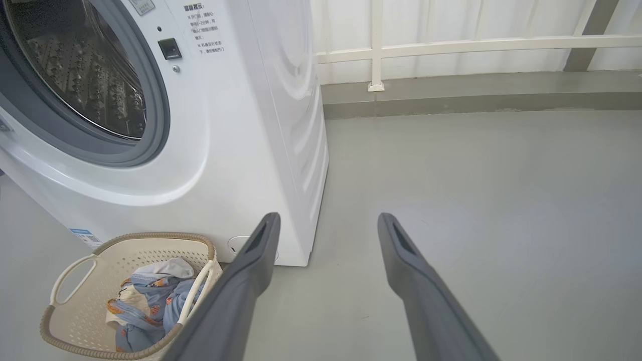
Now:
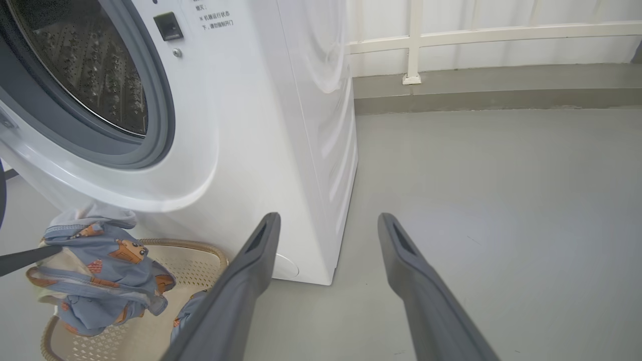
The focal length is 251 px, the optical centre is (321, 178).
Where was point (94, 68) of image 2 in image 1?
[78, 76]
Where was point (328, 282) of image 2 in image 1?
[304, 263]
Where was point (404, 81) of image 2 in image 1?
[369, 88]
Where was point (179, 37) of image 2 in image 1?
[178, 57]
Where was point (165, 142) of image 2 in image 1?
[158, 144]
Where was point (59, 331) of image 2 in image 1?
[55, 320]
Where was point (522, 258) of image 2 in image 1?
[465, 236]
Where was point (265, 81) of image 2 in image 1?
[248, 93]
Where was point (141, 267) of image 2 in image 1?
moved
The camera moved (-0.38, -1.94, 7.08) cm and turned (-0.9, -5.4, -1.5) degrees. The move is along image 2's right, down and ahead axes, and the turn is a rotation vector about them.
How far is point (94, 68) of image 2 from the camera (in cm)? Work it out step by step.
In image 1: (78, 76)
Lens distortion: too large to triangulate
Estimated depth ≈ 47.2 cm
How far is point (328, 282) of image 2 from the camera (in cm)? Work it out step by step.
In image 1: (304, 263)
Lens distortion: small
Corrected for the turn = (304, 263) rotated by (0.9, 5.4, 1.5) degrees = (326, 258)
Shift in y = 258 − 282 = -24 px
Pixels from centre = 258 − 178 = 80 px
Depth = (focal length × move down − pixels from centre × move ahead) / shift = (251 × (-1.94) − 80 × 7.08) / (-24) = (-486.94 − 566.4) / (-24) = -1053.34 / (-24) = 43.9 cm
